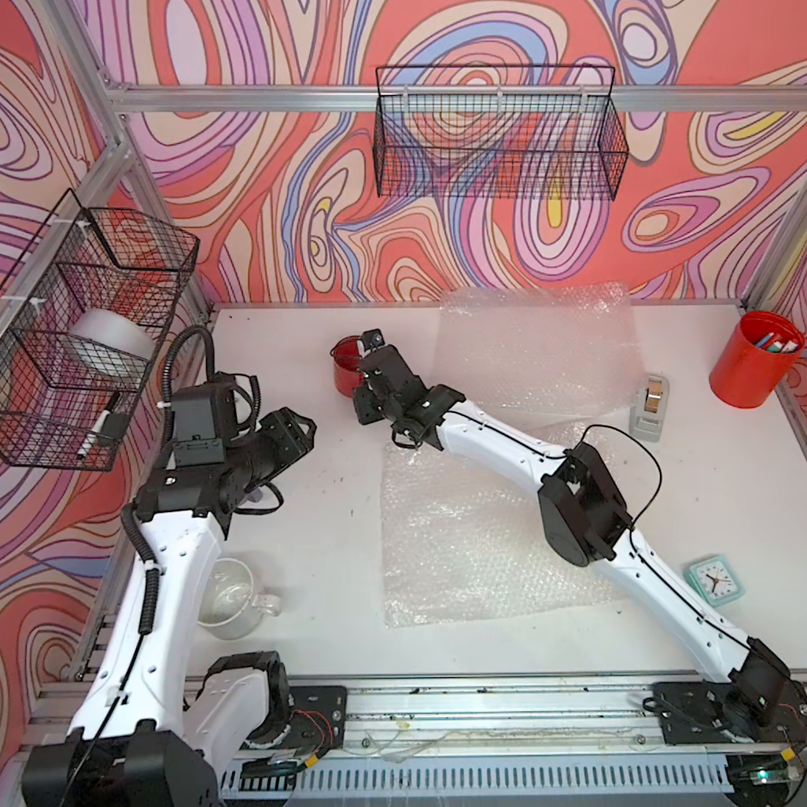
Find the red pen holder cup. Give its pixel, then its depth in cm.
(751, 369), 98.8 cm
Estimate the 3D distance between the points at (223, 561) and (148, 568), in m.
0.348
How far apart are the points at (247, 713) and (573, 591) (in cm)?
46.9
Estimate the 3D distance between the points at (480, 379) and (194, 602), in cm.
71.3
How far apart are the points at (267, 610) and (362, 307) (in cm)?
66.2
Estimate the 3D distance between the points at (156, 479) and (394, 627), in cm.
43.0
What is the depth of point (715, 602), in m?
0.824
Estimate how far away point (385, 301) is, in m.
1.257
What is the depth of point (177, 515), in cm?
51.5
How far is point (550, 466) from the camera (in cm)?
67.7
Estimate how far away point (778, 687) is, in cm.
65.9
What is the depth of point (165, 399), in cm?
58.6
